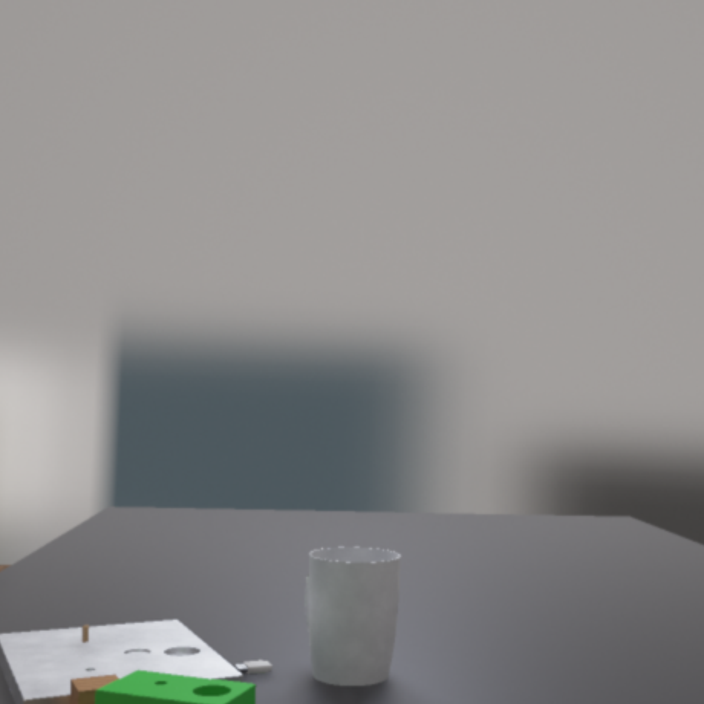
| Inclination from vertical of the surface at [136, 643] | 88 degrees |
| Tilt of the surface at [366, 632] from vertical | 4 degrees |
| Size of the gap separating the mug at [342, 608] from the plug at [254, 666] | 3.7 centimetres |
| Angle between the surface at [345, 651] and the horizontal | 84 degrees |
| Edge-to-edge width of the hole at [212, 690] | 2.8 centimetres |
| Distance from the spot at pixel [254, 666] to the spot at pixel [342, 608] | 10.8 centimetres |
